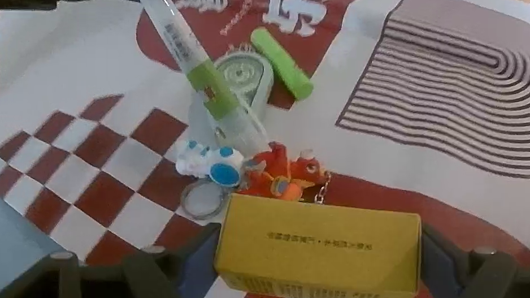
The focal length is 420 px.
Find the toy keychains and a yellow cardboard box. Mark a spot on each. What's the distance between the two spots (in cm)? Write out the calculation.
Toy keychains: pixel (246, 171), depth: about 25.3 cm
Yellow cardboard box: pixel (319, 253), depth: about 11.7 cm
Gap in the image plane: about 4.6 cm
Depth gap = 25.3 - 11.7 = 13.6 cm
Straight-line distance = sqrt(gap in the image plane^2 + depth gap^2) = sqrt(4.6^2 + 13.6^2) = 14.4 cm
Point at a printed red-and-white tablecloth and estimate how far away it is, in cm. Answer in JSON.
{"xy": [472, 18], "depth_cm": 38.6}
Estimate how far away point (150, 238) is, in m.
0.242
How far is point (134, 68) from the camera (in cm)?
34.4
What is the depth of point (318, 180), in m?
0.256
